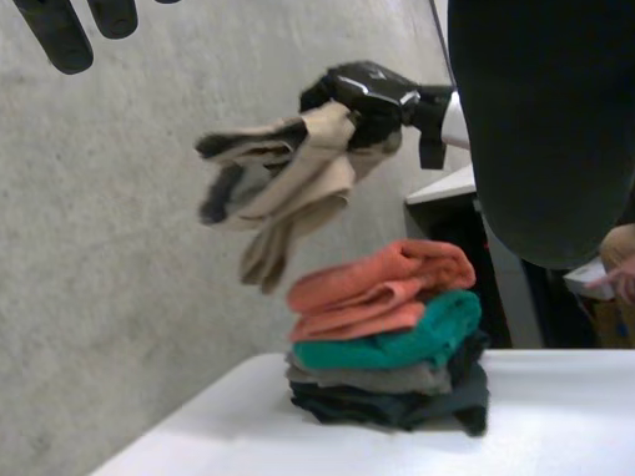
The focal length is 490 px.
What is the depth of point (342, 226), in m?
1.36
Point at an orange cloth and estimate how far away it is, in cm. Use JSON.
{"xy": [363, 298], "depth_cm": 58.9}
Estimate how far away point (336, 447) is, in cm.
56.9
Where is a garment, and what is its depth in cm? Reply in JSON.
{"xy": [452, 317], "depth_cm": 58.2}
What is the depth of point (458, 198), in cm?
178.9
